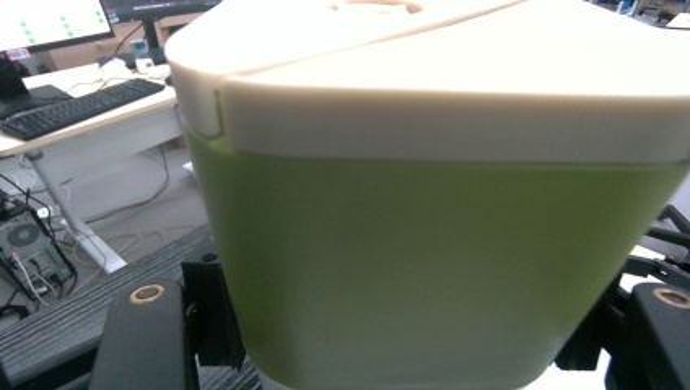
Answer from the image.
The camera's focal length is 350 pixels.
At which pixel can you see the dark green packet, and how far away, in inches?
dark green packet not visible

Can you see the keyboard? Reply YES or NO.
YES

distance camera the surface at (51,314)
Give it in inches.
roughly 7.9 inches

